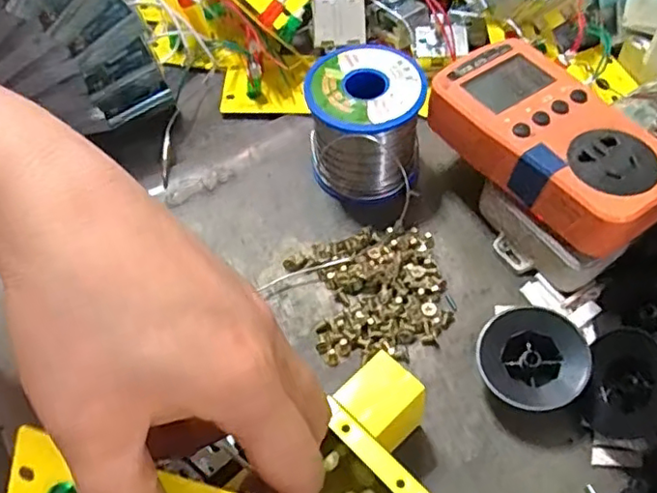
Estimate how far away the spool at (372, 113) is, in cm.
34.9
